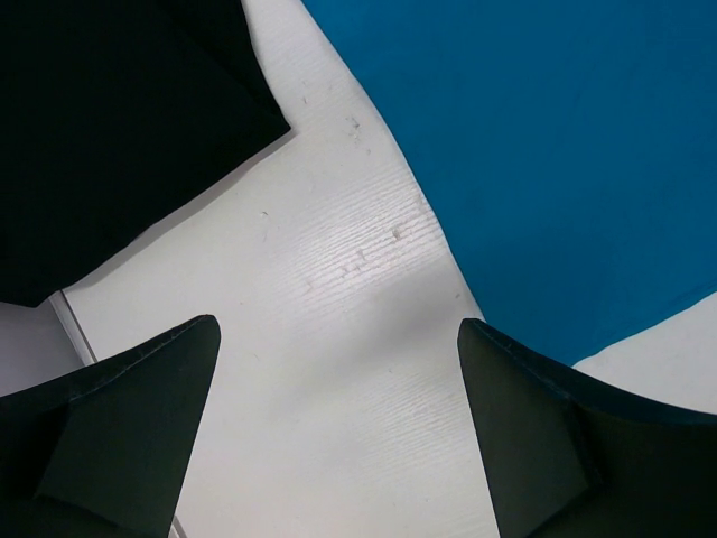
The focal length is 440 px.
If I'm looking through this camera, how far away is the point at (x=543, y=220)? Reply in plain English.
Relative to the camera, the point at (x=543, y=220) sits at a depth of 11.8 in.
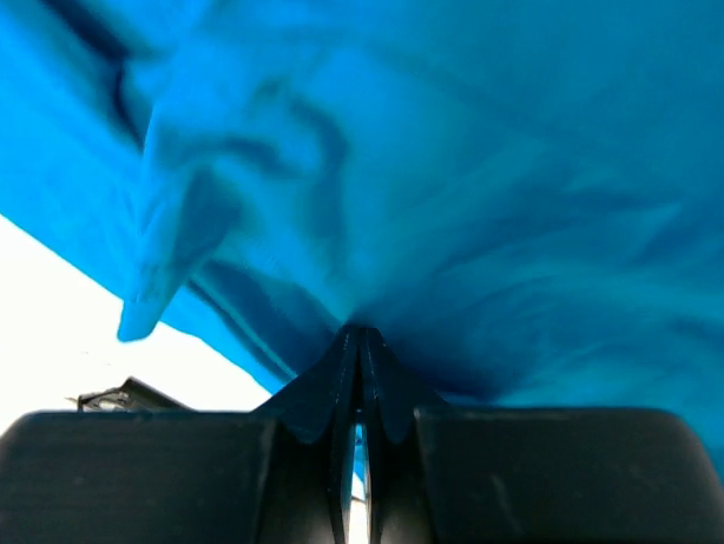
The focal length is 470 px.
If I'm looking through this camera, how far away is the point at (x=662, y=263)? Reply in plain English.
Relative to the camera, the point at (x=662, y=263) sits at a depth of 3.7 in.
